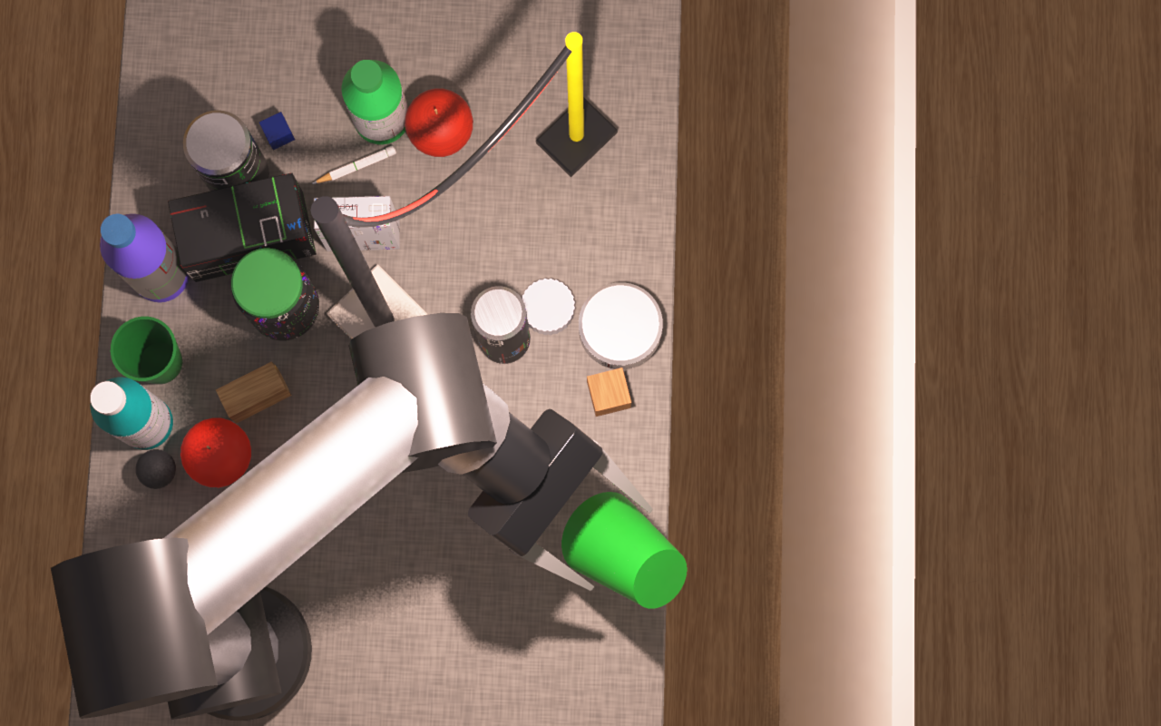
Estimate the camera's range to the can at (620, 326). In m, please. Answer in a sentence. Along the camera's viewing axis, the can at (620, 326) is 1.94m out.
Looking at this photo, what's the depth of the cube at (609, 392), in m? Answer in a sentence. The picture puts the cube at (609, 392) at a depth of 1.93m.
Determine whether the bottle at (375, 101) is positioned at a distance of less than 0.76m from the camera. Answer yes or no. No
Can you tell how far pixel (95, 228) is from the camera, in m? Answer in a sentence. From the viewpoint of this photo, pixel (95, 228) is 2.95m away.
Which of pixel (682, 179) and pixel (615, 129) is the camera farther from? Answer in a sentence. Comparing how far pixel (682, 179) and pixel (615, 129) are from the camera, the farther is pixel (682, 179).
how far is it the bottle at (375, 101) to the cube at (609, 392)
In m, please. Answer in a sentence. Taking depth into account, the bottle at (375, 101) and the cube at (609, 392) are 0.37m apart.
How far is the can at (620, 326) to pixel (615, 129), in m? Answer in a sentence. The direct distance between the can at (620, 326) and pixel (615, 129) works out to 0.21m.
